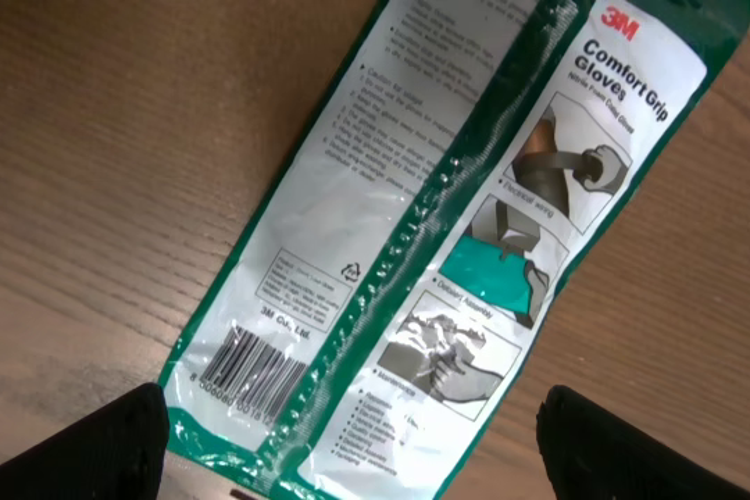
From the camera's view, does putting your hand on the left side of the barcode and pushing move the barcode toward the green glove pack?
Yes.

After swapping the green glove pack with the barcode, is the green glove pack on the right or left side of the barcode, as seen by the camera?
Left.

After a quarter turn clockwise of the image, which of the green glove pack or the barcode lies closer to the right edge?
The green glove pack.

